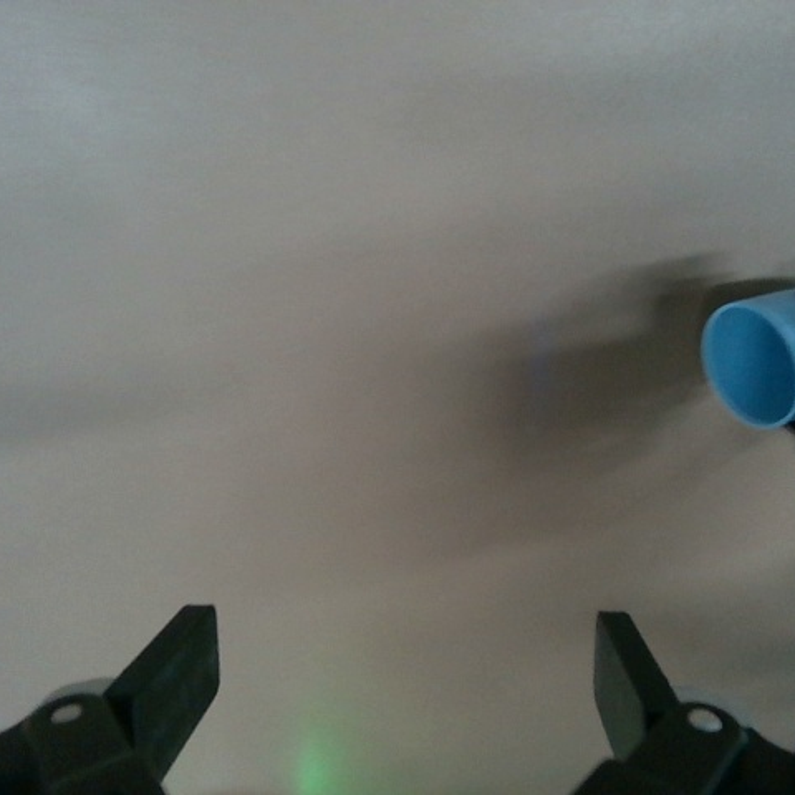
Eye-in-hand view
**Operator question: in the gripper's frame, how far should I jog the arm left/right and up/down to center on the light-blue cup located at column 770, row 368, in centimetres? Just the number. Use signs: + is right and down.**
(21.1, -6.4)

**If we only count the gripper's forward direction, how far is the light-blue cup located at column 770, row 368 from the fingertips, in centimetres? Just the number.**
24.0

